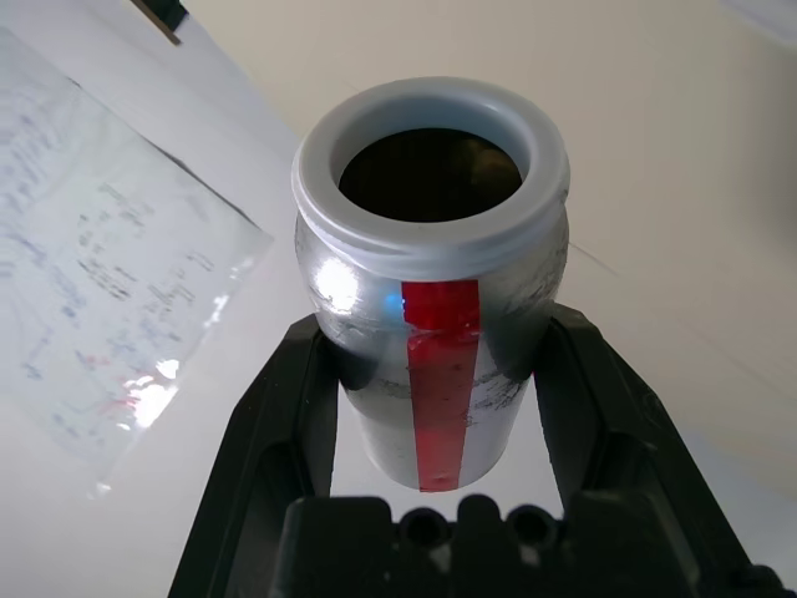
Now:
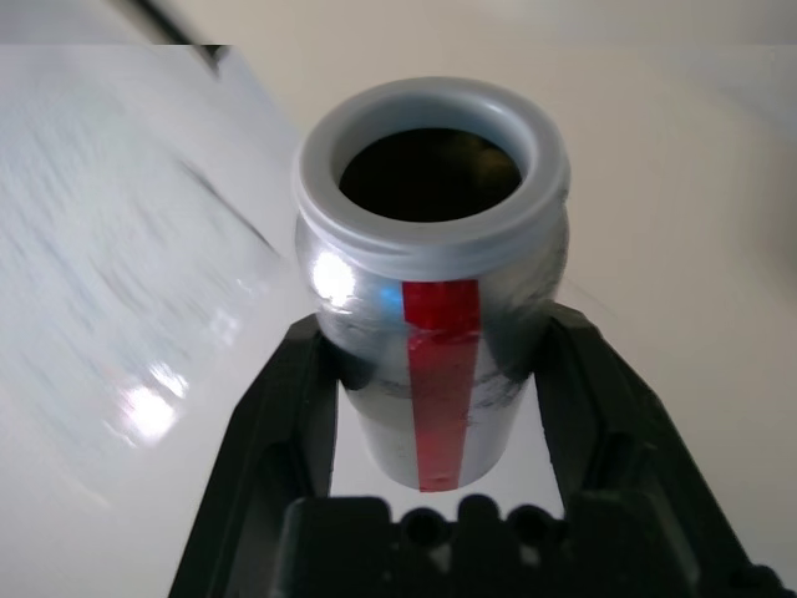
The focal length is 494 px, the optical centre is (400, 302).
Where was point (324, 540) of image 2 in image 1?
on the gripper
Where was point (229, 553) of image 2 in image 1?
on the gripper
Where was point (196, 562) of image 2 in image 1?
on the gripper
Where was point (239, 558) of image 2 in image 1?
on the gripper
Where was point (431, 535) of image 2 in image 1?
on the gripper
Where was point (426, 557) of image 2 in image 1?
on the gripper
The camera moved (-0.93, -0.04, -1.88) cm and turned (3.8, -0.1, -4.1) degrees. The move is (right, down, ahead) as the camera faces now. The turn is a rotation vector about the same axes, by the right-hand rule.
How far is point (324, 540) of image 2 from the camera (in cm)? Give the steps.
Same point in image 1: it moves with the camera, so can't triangulate
Depth by eye ~ 6.0 cm
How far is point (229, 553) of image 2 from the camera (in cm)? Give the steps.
Same point in image 1: it moves with the camera, so can't triangulate
Depth by eye ~ 6.5 cm
